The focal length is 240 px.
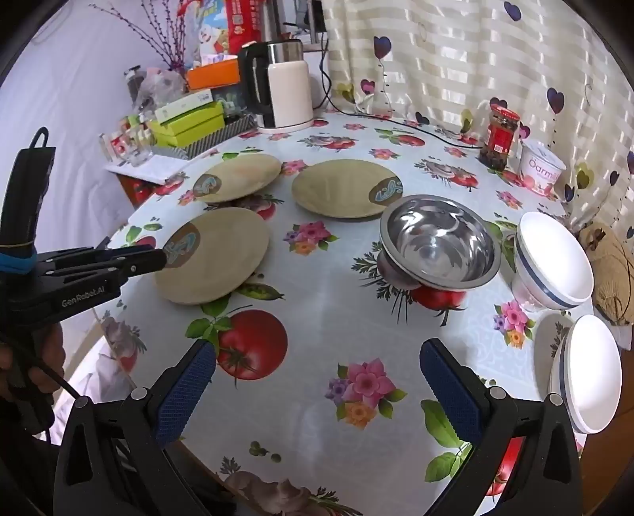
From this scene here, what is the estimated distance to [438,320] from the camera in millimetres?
199

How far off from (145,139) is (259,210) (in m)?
0.610

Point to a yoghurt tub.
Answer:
(541,169)

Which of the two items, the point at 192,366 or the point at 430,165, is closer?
the point at 192,366

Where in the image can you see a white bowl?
(552, 261)

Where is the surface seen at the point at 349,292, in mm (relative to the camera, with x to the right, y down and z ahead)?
(31, 21, 227)

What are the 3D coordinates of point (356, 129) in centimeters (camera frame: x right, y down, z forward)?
(9.3, -32.7, 49.8)

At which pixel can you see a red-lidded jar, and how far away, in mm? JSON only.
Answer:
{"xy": [501, 134], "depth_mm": 315}

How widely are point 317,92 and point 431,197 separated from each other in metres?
0.575

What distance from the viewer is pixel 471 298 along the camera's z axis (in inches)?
8.17

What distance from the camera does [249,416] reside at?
0.530 feet

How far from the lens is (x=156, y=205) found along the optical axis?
0.372 meters

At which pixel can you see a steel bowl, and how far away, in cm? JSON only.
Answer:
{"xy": [440, 242], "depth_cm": 24.9}

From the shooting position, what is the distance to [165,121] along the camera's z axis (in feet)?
1.398

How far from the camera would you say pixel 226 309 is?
22.6 centimetres

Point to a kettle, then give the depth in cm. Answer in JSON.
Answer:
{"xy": [283, 87], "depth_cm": 42.4}

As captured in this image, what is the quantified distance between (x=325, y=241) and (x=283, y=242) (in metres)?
0.048

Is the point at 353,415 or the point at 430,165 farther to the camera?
the point at 430,165

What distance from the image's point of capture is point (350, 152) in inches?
16.19

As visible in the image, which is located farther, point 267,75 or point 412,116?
point 412,116

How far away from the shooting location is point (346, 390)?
17.1cm

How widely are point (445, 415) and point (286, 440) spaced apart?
123 mm
